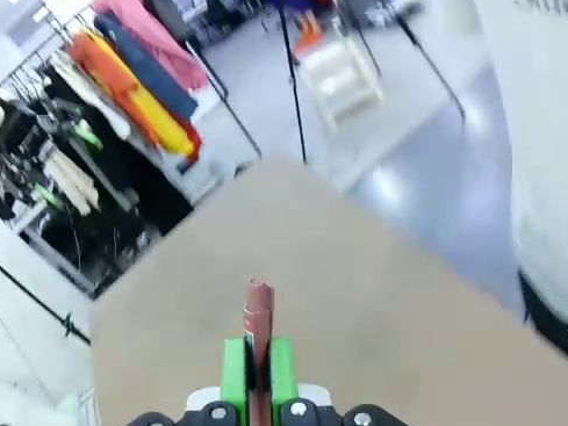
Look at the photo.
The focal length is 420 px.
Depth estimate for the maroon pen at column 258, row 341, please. 13.7cm
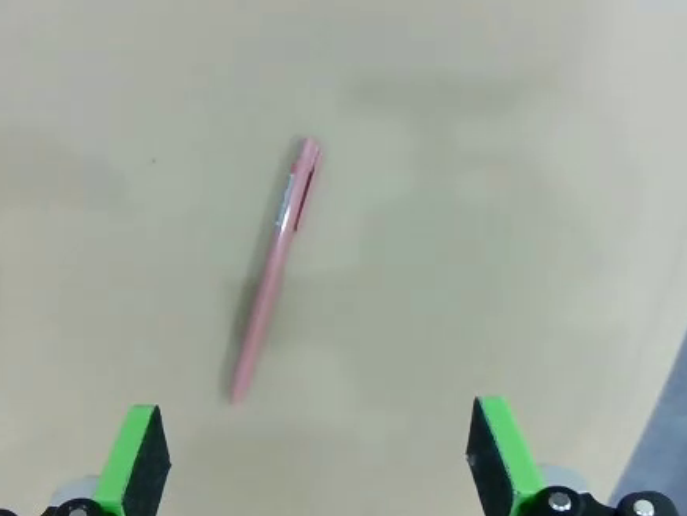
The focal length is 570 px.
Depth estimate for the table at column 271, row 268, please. 27.7cm
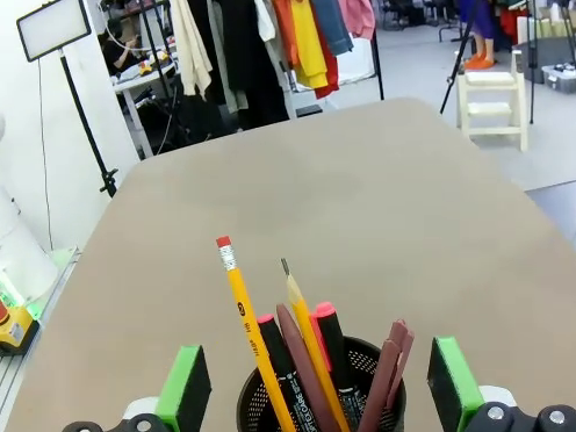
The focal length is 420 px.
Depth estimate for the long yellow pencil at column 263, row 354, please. 20.4cm
